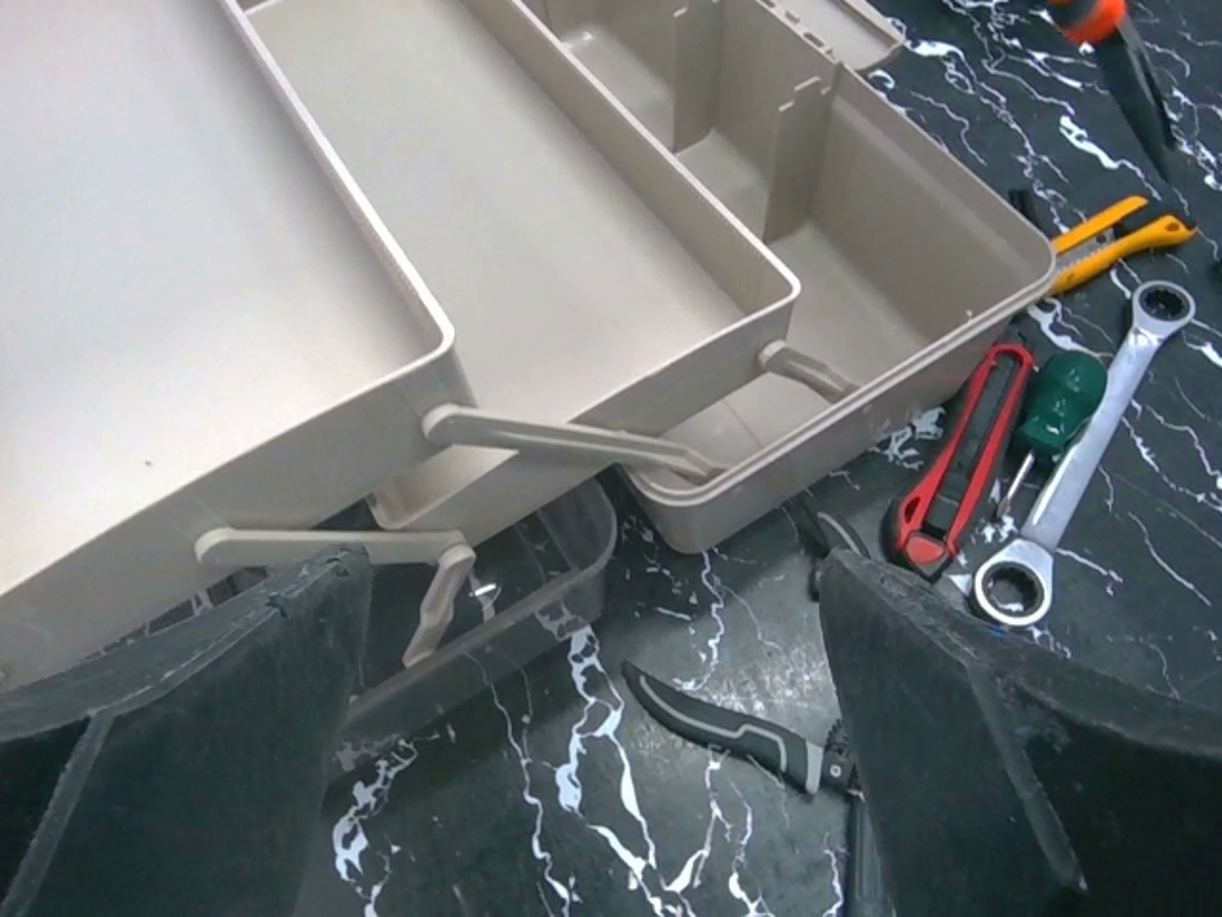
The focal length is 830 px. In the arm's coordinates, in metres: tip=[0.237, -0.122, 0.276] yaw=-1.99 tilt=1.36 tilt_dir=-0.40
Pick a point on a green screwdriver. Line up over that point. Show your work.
Green screwdriver: pixel (1072, 381)
Where the gripper would land: (656, 770)
Offset right in the image ~ 0.217 m
Offset up in the image ~ 0.178 m
Image right, in the arm's axes = (cos(yaw), sin(yaw)) = (cos(-1.99), sin(-1.99)) = (-0.407, -0.913)
Image up, in the arm's axes = (-sin(yaw), cos(yaw)) = (0.913, -0.407)
Move = offset right * image right + offset up * image up = 0.217 * (-0.407, -0.913) + 0.178 * (0.913, -0.407) = (0.074, -0.271) m
New position = tip + move = (0.237, -0.122) + (0.074, -0.271) = (0.311, -0.393) m
Distance to move = sqrt(0.074**2 + (-0.271)**2) = 0.281 m
Lined up before the move (within 0.02 m)? 0.281 >= 0.02, so no
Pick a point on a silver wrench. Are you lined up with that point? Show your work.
Silver wrench: pixel (1014, 572)
Where the gripper would land: (656, 770)
Offset right in the image ~ 0.179 m
Offset up in the image ~ 0.089 m
Image right, in the arm's axes = (cos(yaw), sin(yaw)) = (cos(-1.99), sin(-1.99)) = (-0.407, -0.913)
Image up, in the arm's axes = (-sin(yaw), cos(yaw)) = (0.913, -0.407)
Move = offset right * image right + offset up * image up = 0.179 * (-0.407, -0.913) + 0.089 * (0.913, -0.407) = (0.008, -0.200) m
New position = tip + move = (0.237, -0.122) + (0.008, -0.200) = (0.245, -0.322) m
Distance to move = sqrt(0.008**2 + (-0.200)**2) = 0.200 m
Lined up (within 0.02 m)? 0.200 >= 0.02, so no
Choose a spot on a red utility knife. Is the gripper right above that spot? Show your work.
Red utility knife: pixel (930, 514)
Where the gripper would land: (656, 770)
Offset right in the image ~ 0.140 m
Offset up in the image ~ 0.114 m
Image right, in the arm's axes = (cos(yaw), sin(yaw)) = (cos(-1.99), sin(-1.99)) = (-0.407, -0.913)
Image up, in the arm's axes = (-sin(yaw), cos(yaw)) = (0.913, -0.407)
Move = offset right * image right + offset up * image up = 0.140 * (-0.407, -0.913) + 0.114 * (0.913, -0.407) = (0.047, -0.174) m
New position = tip + move = (0.237, -0.122) + (0.047, -0.174) = (0.284, -0.296) m
Distance to move = sqrt(0.047**2 + (-0.174)**2) = 0.180 m
Lined up (within 0.02 m)? 0.180 >= 0.02, so no
